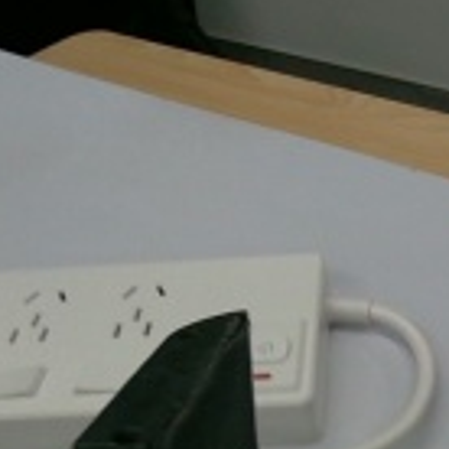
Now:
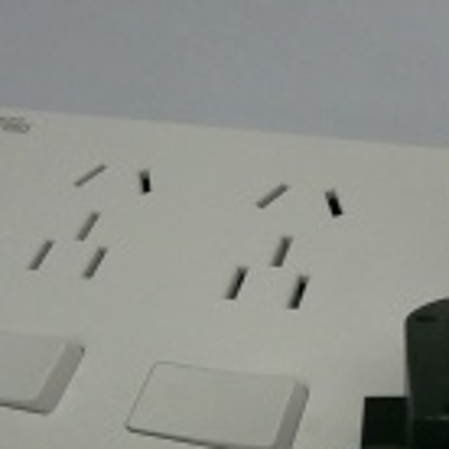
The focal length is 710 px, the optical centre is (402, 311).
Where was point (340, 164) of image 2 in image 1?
[65, 279]
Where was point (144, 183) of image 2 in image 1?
out of view
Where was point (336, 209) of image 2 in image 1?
[63, 298]
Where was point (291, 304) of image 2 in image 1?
[40, 340]
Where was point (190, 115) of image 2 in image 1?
out of view
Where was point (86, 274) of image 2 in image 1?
out of view
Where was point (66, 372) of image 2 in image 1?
out of view
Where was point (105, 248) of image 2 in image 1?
out of view
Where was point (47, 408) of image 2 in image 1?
out of view
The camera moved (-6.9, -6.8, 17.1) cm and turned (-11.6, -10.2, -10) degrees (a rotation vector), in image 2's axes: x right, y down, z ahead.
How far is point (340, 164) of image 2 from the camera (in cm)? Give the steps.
Match in image 1: (65, 279)
Lens distortion: small
Without the rotation = (65, 279) rotated by (11.6, 10.2, 10) degrees = (222, 92)
Parallax in x = 222 - 340 = -118 px
Pixels from centre = 222 - 402 = -180 px
Depth = (focal length * move right - pixels from centre * move ahead) / parallax = (710 * (-6.9) - (-180) * 17.1) / (-118) = (-4899 - (-3078)) / (-118) = -1821 / (-118) = 15.4 cm
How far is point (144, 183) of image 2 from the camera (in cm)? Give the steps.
Match in image 1: out of view, so can't triangulate
Depth by eye: about 15.7 cm
